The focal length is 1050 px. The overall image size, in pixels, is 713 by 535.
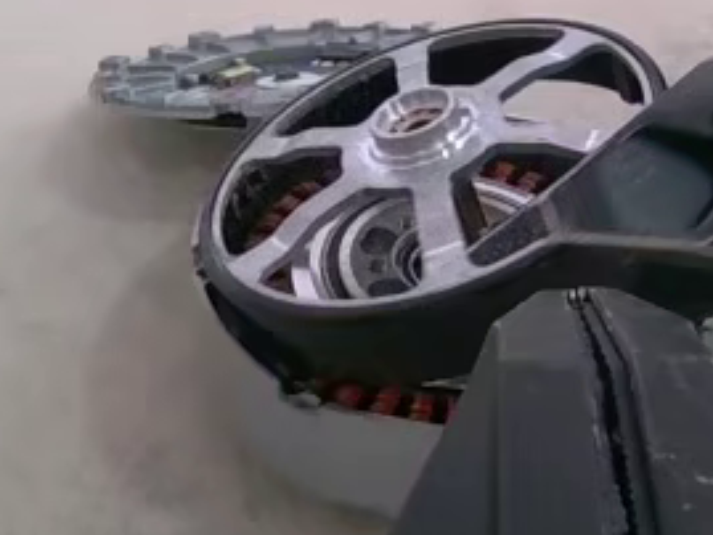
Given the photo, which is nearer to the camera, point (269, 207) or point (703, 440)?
point (703, 440)

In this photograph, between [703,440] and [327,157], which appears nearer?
[703,440]

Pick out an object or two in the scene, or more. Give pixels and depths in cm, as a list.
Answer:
- housing (332, 451): 17.2 cm
- toothed disc (234, 72): 23.9 cm
- rotor (430, 160): 17.2 cm

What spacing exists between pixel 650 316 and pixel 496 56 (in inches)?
4.76

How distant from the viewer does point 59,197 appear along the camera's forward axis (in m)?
0.246

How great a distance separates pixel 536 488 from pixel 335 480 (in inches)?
4.42

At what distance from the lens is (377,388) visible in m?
0.158

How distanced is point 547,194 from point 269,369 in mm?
55

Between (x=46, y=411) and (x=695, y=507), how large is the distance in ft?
0.516

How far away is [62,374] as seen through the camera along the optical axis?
0.676 feet

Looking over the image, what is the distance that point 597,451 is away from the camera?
0.068m

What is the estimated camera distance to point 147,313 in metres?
0.217

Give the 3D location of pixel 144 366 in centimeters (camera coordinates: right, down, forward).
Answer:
(-4.0, 1.9, 20.7)

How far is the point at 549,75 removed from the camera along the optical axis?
19.2 cm

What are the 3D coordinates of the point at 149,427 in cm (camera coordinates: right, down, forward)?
(-3.7, 2.9, 19.7)

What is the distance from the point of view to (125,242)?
0.233 m

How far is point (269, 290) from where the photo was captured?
0.160m
